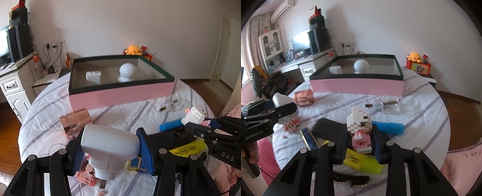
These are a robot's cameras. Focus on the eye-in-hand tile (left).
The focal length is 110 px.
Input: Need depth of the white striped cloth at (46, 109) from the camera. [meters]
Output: The depth of the white striped cloth at (46, 109) is 0.227 meters.
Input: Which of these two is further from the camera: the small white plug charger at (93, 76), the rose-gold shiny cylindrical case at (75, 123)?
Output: Between the rose-gold shiny cylindrical case at (75, 123) and the small white plug charger at (93, 76), the one that lies farther from the camera is the small white plug charger.
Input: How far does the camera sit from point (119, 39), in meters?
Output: Point (119, 39) sits 1.247 meters from the camera.
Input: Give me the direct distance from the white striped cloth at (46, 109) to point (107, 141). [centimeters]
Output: The distance separating the white striped cloth at (46, 109) and point (107, 141) is roughly 22.4 centimeters.
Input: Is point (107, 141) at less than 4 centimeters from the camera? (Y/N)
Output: N
